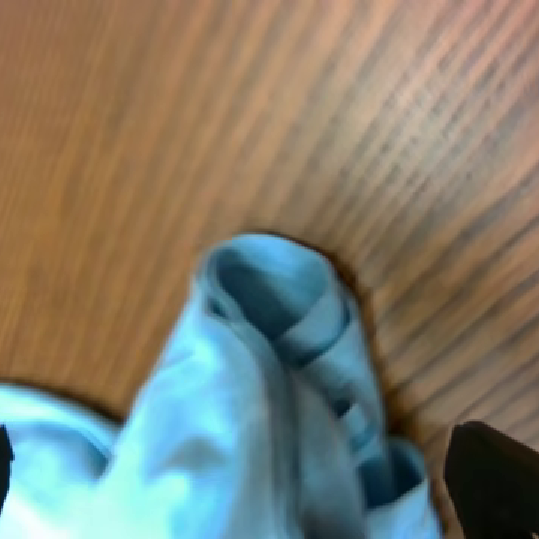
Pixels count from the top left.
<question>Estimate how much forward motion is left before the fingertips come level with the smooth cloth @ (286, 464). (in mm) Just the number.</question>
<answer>25</answer>
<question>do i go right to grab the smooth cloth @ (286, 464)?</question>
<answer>Yes</answer>
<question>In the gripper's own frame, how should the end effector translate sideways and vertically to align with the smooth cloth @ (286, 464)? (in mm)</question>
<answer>16 right and 31 down</answer>
